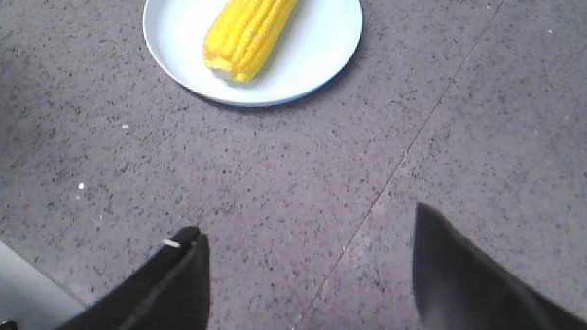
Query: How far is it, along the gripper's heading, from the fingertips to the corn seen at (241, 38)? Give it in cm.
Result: 26.2 centimetres ahead.
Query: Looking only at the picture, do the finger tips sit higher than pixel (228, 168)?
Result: No.
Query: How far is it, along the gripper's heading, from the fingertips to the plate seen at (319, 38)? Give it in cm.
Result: 32.4 centimetres ahead.
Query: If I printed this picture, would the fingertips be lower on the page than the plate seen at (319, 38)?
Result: Yes.
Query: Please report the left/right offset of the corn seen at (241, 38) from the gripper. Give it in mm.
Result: Looks like 52 millimetres to the left.
